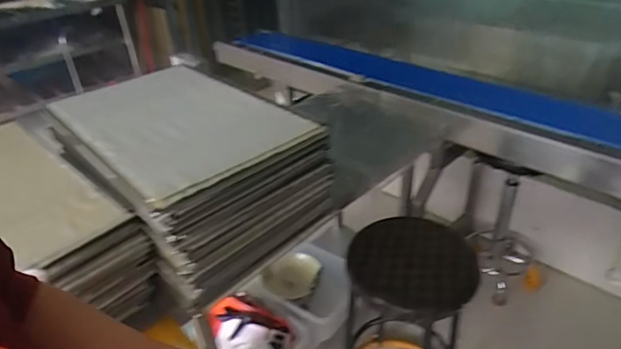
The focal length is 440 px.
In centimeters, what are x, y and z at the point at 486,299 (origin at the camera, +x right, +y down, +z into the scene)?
(66.3, 47.3, 164.4)

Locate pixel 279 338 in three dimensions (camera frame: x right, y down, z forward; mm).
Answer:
(-89, 472, 1253)

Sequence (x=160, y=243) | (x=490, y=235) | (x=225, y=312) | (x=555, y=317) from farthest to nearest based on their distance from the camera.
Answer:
1. (x=490, y=235)
2. (x=555, y=317)
3. (x=225, y=312)
4. (x=160, y=243)

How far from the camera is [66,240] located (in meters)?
0.674

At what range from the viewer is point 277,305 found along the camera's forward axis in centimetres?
132.3

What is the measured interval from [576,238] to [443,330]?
0.705m

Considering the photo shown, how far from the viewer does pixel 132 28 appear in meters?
2.103

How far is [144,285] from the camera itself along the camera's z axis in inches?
30.92

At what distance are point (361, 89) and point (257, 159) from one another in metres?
0.691

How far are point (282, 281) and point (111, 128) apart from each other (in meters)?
0.894

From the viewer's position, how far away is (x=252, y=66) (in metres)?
1.507

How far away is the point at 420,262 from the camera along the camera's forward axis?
1.006 m

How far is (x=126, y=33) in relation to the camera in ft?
7.207

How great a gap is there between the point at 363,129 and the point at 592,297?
103.3 cm

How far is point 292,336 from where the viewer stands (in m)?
1.255

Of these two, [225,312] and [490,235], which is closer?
[225,312]

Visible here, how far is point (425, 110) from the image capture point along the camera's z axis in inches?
49.77

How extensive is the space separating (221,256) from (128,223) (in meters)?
0.172

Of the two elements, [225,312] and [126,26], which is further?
[126,26]

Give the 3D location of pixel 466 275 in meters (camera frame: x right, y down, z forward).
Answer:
(0.340, 0.220, 0.949)

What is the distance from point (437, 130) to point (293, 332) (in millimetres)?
732

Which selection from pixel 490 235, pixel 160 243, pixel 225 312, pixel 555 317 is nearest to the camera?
pixel 160 243
